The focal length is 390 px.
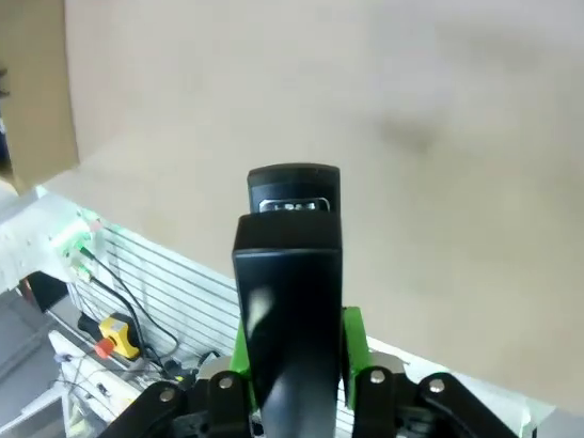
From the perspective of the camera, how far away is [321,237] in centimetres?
10.0

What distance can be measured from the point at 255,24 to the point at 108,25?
154 millimetres

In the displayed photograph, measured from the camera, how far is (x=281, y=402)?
114 millimetres

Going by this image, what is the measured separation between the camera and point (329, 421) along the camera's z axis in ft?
0.387

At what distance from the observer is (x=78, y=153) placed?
384 millimetres

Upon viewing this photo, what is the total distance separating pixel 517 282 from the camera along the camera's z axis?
0.237 meters

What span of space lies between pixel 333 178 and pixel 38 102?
34.4 cm

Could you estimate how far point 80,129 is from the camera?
366mm

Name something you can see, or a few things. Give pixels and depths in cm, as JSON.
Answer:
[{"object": "black stapler", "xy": [290, 293], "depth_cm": 10.1}]

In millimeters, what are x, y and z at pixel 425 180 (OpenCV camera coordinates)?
(87, -26, 238)

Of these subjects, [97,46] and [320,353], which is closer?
[320,353]

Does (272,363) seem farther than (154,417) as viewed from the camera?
Yes

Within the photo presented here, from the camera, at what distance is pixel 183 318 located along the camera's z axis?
0.682 meters

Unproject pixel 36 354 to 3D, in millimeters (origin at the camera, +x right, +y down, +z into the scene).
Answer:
(-2488, 1301, 2998)

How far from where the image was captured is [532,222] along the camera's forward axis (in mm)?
216

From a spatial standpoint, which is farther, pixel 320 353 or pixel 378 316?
pixel 378 316

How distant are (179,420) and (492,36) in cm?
23.2

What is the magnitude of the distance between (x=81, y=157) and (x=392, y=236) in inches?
13.44
